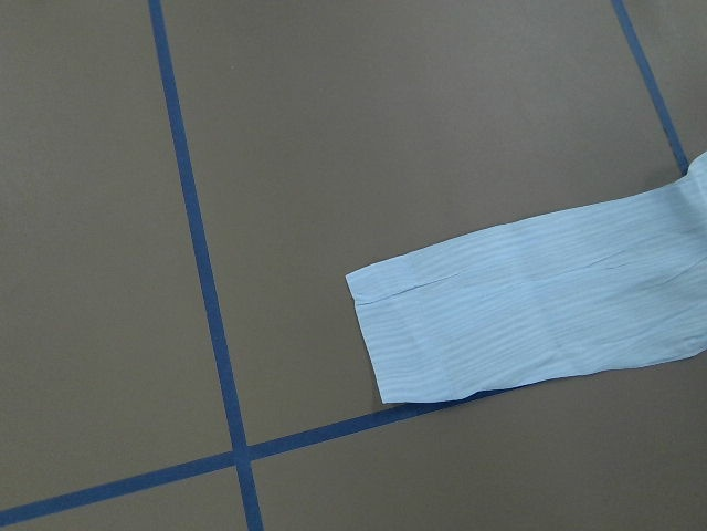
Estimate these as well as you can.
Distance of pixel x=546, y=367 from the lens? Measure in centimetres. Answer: About 38.0 cm.
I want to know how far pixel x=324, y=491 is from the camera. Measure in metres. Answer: 0.352 m from the camera.
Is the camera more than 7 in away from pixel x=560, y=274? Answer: yep
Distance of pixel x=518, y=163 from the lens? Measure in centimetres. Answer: Its depth is about 41.7 cm.
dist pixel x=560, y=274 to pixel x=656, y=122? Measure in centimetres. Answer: Close to 16.7 cm.
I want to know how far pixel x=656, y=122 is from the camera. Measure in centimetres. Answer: Pixel x=656, y=122 sits about 43.6 cm away.
